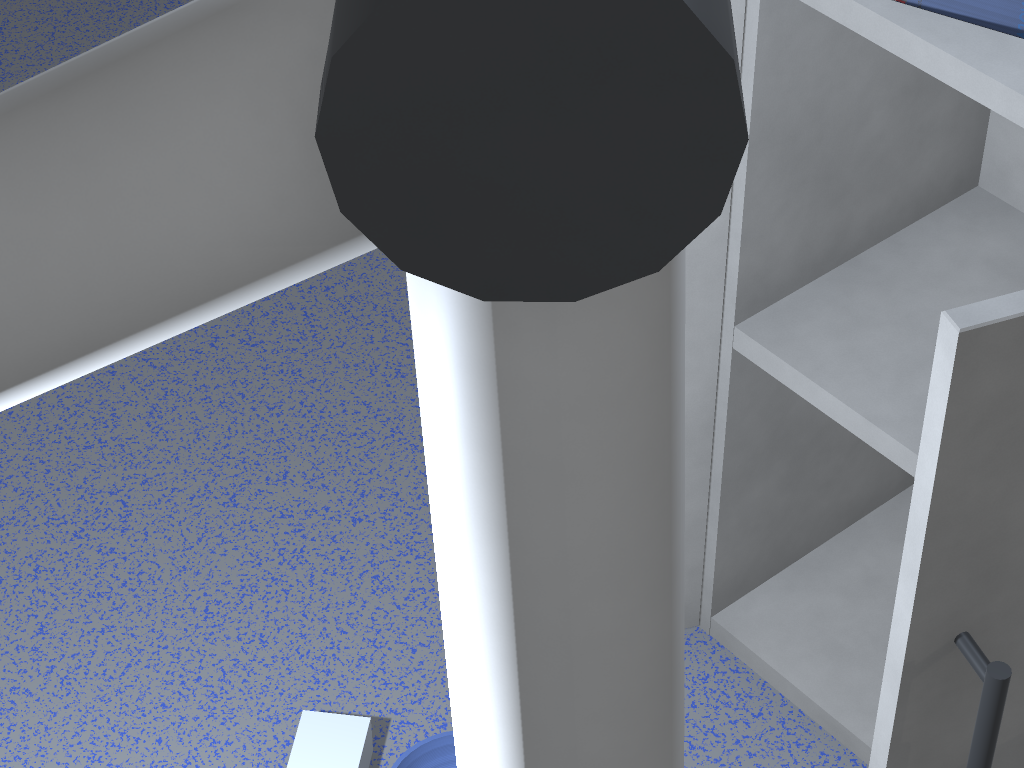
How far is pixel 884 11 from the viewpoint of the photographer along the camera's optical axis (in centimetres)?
105.0

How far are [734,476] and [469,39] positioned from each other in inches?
31.91

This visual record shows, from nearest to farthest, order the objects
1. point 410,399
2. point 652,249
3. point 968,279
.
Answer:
1. point 652,249
2. point 968,279
3. point 410,399

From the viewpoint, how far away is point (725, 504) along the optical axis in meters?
1.346

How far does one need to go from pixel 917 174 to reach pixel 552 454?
2.231 feet

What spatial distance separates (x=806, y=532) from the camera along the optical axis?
143.2cm

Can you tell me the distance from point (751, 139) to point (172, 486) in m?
0.538

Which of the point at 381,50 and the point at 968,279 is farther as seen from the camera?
the point at 968,279

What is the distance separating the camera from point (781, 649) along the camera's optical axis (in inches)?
54.61

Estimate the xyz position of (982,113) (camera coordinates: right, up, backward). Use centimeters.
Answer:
(27.4, 15.7, -130.6)

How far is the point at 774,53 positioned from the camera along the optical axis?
3.741ft

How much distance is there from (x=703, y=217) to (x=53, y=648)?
0.917 meters

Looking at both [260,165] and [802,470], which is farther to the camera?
[802,470]

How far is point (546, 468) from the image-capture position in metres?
0.671

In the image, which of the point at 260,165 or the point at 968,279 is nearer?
the point at 260,165

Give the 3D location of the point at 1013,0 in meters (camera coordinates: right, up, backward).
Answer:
(0.228, 0.175, -1.021)

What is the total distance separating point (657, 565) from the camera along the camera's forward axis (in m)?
0.720

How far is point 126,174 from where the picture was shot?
1.973 ft

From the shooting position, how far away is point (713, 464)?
1.327 m

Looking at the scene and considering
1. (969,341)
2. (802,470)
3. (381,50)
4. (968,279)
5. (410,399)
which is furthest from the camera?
(410,399)

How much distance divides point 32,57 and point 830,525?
855 mm

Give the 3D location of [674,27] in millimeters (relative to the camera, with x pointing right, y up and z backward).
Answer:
(40, 87, -547)

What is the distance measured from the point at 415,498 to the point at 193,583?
161 mm
